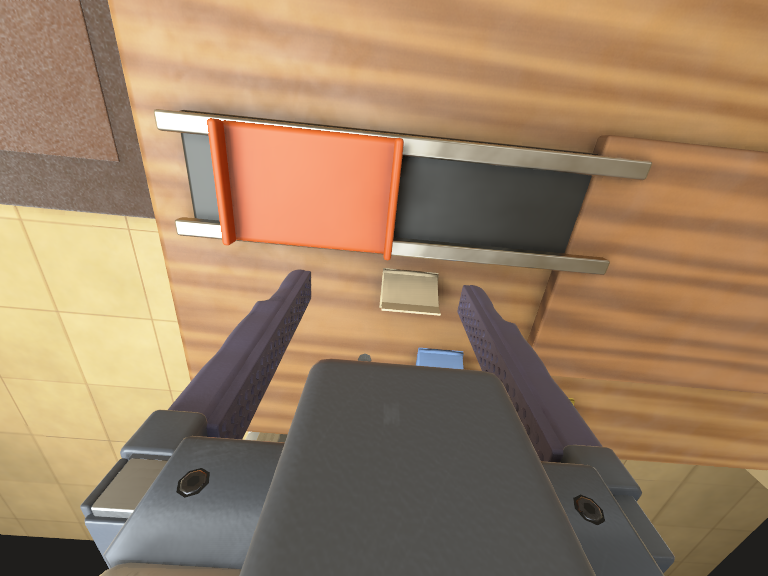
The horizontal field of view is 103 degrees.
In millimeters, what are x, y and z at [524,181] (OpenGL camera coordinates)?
(129, 98, -283)

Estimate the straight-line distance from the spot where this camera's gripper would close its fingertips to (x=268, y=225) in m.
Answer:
0.17

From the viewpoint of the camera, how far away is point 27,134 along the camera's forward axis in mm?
904

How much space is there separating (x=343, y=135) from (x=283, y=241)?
0.351 feet

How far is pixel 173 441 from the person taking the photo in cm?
6.5

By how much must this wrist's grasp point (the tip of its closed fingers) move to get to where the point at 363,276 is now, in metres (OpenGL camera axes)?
(-0.024, 0.015, -0.169)

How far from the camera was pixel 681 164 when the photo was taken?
272 millimetres

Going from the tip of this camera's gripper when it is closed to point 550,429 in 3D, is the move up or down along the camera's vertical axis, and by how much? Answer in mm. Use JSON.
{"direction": "down", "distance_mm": 36}

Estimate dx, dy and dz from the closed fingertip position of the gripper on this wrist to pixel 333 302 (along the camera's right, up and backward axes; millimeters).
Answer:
(-59, -15, -183)

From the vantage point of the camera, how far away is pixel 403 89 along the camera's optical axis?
264mm

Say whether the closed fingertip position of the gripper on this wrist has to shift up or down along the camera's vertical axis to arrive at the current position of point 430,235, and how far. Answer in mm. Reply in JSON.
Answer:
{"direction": "up", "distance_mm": 54}

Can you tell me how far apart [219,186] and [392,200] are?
141 millimetres

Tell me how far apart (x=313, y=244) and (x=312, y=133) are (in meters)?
0.09

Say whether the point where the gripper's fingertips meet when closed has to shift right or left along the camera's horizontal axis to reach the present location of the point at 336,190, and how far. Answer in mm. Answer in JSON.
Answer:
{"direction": "left", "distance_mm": 42}

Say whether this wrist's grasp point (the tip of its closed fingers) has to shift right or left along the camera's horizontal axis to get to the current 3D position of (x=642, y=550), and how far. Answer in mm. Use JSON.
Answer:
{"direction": "right", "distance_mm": 39}

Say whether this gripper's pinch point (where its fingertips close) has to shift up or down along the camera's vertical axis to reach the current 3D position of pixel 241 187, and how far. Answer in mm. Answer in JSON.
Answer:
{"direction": "up", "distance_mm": 89}

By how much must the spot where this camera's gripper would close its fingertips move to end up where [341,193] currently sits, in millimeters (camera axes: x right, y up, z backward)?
(-38, 84, -99)

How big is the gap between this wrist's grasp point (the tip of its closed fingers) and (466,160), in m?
0.16

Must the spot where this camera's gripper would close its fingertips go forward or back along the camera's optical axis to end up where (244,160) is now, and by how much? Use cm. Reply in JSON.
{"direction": "forward", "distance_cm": 8.9}

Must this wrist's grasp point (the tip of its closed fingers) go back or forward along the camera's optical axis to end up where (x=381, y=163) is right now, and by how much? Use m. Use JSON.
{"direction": "forward", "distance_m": 0.089}
